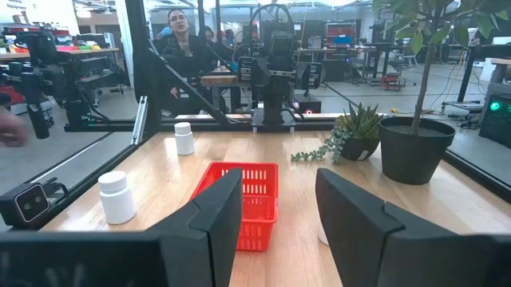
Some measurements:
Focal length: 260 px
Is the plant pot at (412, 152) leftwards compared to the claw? No.
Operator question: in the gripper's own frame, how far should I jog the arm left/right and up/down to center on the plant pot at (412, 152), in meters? Shift 0.255 m right and 0.110 m down.
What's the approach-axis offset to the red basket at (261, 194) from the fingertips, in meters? Something like 0.265 m.
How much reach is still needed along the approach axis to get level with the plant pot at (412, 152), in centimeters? Around 30.3 cm to go.
